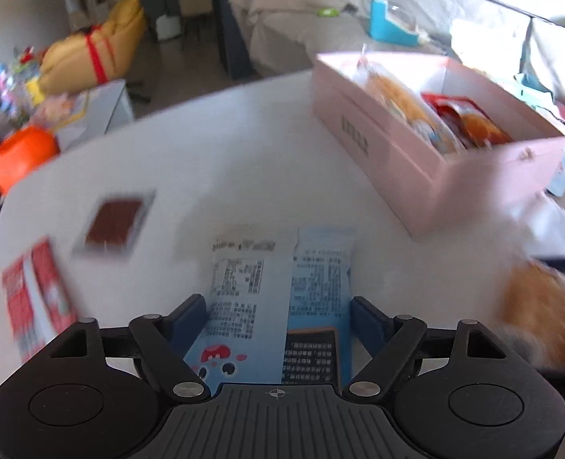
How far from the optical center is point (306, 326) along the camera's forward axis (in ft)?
0.446

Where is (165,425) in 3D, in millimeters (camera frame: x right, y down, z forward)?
(-23, 39, 47)

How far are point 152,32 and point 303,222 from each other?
4.124m

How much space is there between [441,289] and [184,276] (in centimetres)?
16.1

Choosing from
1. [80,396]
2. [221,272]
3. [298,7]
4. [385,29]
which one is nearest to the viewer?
[80,396]

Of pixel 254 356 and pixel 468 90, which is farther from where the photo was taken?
pixel 468 90

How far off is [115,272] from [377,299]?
0.172 meters

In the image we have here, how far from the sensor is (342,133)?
0.834ft

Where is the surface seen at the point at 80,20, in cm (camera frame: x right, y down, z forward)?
(-257.2, -268.8, 243.5)

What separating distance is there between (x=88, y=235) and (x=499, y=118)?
16.89 inches

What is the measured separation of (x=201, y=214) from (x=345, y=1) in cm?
169.0

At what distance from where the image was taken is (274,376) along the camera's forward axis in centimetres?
11.7

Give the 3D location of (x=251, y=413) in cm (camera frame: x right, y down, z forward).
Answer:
(-0.6, 3.8, 5.3)

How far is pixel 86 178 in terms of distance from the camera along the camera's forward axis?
0.260m

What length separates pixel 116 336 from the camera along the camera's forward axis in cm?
7.7

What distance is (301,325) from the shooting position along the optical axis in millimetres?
136

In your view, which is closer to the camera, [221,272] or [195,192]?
[221,272]

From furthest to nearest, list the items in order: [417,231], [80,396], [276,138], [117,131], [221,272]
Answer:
[117,131], [276,138], [417,231], [221,272], [80,396]

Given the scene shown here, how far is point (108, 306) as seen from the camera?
16.6cm

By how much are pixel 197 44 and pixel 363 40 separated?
2413mm

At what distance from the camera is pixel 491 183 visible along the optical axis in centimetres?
17.2

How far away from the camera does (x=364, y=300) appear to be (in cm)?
13.3

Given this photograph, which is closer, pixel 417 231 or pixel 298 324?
pixel 298 324
